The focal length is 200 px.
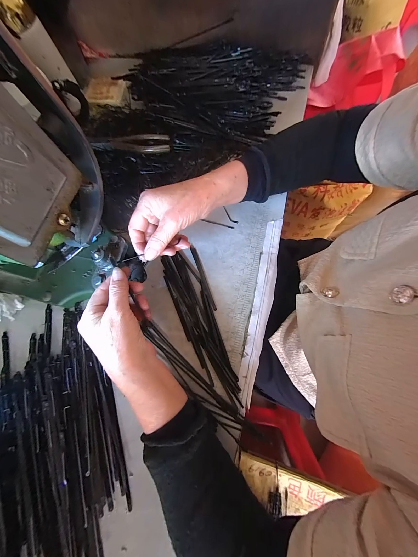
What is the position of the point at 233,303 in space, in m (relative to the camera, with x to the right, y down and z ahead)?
(0.035, 0.035, 0.278)

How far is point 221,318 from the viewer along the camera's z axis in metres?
0.273

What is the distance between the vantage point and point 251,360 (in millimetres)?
250

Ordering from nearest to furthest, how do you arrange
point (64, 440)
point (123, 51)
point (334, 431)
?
point (334, 431) < point (64, 440) < point (123, 51)

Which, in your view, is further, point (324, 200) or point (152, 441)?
point (324, 200)

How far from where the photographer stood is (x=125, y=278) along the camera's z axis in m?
0.234

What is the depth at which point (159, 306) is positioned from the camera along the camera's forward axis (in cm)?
28.8

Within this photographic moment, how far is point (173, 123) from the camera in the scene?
1.192ft

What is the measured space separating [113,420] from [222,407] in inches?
5.40

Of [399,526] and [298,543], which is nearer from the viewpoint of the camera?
[399,526]

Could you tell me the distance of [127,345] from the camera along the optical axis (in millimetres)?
191

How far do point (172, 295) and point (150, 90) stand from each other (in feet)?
1.245

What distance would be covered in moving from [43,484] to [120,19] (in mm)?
791

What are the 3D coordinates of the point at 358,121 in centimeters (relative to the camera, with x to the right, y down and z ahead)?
(19.9, -21.0, 26.7)

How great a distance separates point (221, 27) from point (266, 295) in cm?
50.2

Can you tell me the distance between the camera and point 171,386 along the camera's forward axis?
7.97 inches

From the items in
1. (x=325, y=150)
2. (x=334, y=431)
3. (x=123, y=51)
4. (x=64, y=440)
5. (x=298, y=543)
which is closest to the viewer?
(x=298, y=543)

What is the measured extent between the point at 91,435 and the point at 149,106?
0.525 metres

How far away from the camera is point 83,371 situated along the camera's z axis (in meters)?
0.265

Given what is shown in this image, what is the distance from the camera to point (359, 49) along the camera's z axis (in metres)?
0.551

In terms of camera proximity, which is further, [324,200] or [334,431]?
[324,200]

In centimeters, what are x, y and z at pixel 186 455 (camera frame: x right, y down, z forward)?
(-1.9, 15.0, 16.9)

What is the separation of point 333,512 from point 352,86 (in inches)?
32.64
